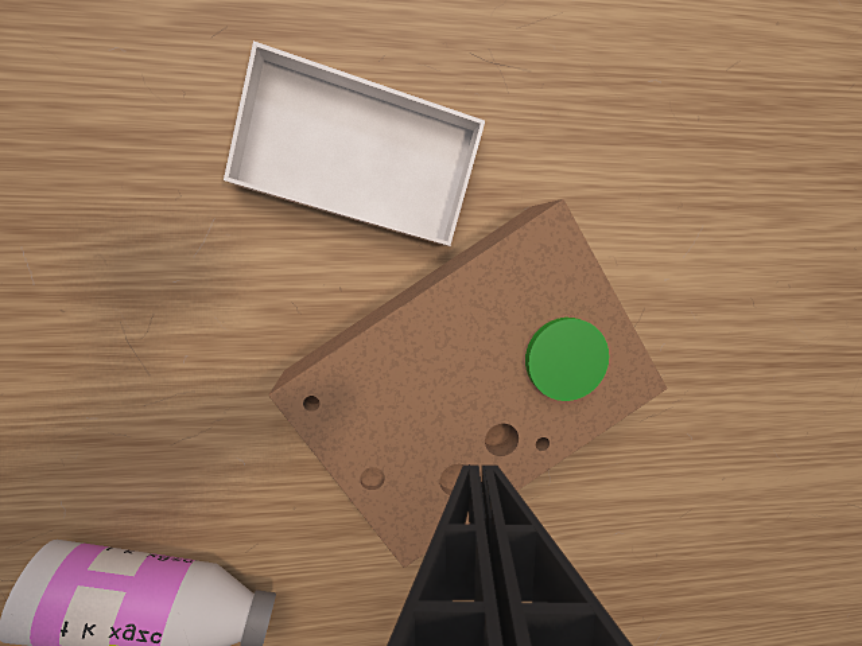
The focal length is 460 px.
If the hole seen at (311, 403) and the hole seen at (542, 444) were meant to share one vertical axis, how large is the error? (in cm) 13.3 cm
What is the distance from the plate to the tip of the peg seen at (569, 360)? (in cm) 0.6 cm
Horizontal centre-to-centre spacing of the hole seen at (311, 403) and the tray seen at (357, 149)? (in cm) 13.8 cm
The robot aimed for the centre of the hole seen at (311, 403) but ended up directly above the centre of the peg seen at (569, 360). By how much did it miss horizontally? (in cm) 14.2 cm
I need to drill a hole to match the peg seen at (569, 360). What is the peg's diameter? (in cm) 4.7 cm
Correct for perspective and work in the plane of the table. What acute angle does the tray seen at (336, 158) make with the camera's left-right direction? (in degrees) 16 deg
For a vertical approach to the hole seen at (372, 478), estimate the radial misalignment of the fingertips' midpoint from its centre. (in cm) 6.9 cm
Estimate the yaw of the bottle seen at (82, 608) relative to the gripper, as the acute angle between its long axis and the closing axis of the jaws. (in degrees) 16 deg
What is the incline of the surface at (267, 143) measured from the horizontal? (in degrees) 0 deg
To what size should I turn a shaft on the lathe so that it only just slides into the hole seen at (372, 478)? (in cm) 1.4 cm
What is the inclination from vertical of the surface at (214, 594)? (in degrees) 22 deg
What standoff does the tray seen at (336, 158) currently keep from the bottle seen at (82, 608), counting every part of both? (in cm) 22.8 cm
